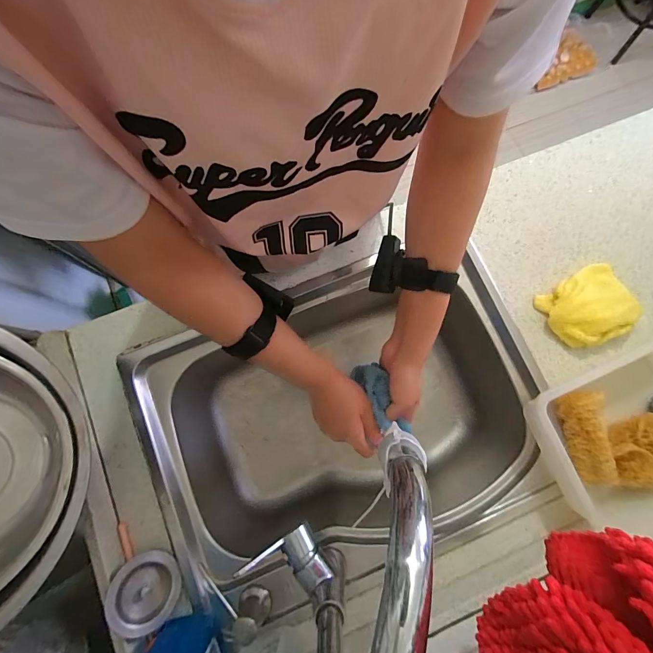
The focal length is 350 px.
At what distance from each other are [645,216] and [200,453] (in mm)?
833

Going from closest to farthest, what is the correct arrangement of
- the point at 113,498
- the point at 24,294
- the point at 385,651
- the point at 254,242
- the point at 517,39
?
the point at 385,651 < the point at 517,39 < the point at 254,242 < the point at 113,498 < the point at 24,294

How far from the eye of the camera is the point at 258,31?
15.4 cm

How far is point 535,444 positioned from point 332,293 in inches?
14.83

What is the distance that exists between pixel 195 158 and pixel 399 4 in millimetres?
136

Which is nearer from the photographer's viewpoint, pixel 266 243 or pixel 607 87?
pixel 266 243

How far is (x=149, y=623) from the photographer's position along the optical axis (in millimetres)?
422

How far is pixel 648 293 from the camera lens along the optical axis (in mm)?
538

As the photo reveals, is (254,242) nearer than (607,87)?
Yes

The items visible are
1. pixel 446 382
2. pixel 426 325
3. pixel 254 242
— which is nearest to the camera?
pixel 254 242

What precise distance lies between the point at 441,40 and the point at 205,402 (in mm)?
600

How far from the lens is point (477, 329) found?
67.0 centimetres

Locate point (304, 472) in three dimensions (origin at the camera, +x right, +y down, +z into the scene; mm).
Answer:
(-41, 281, 664)

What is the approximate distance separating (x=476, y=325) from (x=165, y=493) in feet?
1.955

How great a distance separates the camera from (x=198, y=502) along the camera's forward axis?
50.3 centimetres

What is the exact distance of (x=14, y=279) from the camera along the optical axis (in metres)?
0.885

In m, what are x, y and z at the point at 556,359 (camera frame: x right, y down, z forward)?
(0.351, 0.050, 0.521)

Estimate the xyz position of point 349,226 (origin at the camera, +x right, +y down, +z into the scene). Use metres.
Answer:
(0.024, -0.101, 0.351)

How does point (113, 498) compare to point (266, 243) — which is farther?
point (113, 498)

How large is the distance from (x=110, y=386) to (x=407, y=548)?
0.495 m

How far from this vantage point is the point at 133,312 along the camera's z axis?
0.538m

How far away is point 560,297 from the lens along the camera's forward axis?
51.9cm

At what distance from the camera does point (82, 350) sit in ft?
1.736
